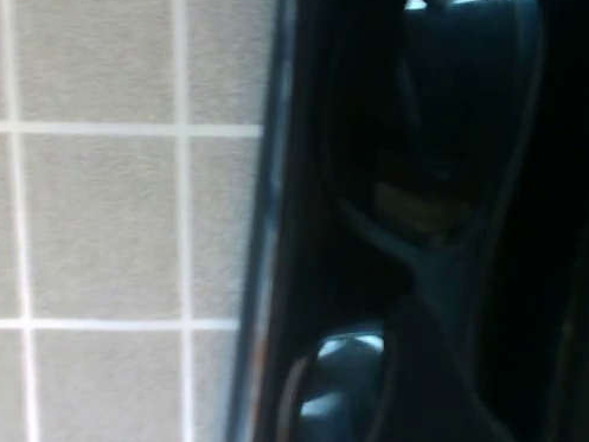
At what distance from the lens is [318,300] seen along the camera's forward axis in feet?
0.537

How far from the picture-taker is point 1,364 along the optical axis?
0.174m

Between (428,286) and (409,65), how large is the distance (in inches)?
1.90

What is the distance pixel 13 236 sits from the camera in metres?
0.168

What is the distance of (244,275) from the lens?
6.81 inches

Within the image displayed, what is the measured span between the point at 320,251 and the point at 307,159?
0.069 feet

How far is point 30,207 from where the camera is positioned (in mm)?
167

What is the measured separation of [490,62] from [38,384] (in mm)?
130

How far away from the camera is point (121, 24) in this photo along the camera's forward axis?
0.527 feet

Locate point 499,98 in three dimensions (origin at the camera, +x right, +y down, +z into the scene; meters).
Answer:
(0.043, -0.025, 0.151)

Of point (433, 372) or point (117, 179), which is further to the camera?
point (117, 179)

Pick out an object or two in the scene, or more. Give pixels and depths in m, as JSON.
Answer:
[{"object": "dark lens", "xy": [448, 94], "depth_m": 0.150}, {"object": "case wall", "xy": [276, 213], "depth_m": 0.164}]

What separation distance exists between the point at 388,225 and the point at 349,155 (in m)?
0.018

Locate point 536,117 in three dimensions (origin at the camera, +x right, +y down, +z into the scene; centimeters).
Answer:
(5.0, -2.2, 15.2)

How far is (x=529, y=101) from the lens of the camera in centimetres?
15.2

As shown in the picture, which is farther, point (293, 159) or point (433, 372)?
point (293, 159)

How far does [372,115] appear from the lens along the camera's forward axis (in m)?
0.152
